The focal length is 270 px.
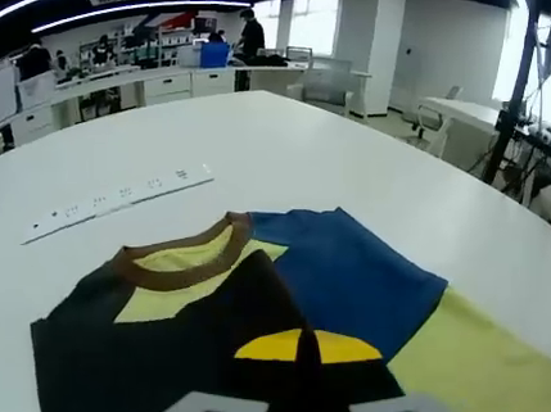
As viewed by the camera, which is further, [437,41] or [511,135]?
[437,41]

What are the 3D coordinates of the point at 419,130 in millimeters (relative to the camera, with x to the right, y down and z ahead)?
(1573, -868, 2628)

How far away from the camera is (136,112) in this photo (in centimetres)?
70.6

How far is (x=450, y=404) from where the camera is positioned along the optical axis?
11.4 cm

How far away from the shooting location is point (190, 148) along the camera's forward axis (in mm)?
454

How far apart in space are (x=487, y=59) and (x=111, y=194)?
4841 mm

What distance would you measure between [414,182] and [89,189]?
19.51 inches

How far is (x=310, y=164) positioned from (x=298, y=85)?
8.272ft

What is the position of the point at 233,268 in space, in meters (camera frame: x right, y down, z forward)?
(-0.036, 0.052, 0.220)

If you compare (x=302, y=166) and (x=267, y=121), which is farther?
(x=267, y=121)

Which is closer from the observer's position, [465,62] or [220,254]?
[220,254]

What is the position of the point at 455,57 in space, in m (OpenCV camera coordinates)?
(2.829, -2.512, 3.206)

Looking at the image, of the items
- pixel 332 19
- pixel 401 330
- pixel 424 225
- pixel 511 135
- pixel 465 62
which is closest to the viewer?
pixel 401 330

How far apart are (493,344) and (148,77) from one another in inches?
92.41

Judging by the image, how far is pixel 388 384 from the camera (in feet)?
0.211

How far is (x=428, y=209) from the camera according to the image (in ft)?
1.055

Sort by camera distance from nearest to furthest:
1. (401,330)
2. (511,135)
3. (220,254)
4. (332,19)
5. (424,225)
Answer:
(401,330), (220,254), (424,225), (511,135), (332,19)

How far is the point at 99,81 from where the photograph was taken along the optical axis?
206.7 centimetres

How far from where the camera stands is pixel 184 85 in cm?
197.2

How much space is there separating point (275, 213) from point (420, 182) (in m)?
0.255

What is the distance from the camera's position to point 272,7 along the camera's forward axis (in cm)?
533.1

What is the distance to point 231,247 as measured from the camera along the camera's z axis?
9.55 inches

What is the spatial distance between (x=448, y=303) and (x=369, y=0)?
455.1cm
